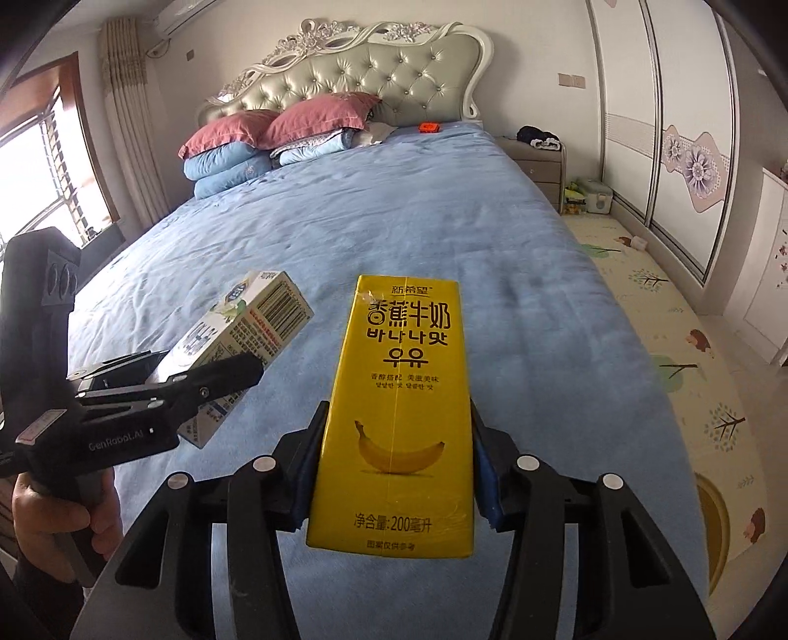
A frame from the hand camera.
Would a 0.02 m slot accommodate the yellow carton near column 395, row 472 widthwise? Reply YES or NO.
NO
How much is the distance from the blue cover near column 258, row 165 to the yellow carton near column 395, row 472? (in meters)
1.752 m
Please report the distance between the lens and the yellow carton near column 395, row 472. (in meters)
0.082 m
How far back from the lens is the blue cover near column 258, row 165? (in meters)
1.361 m
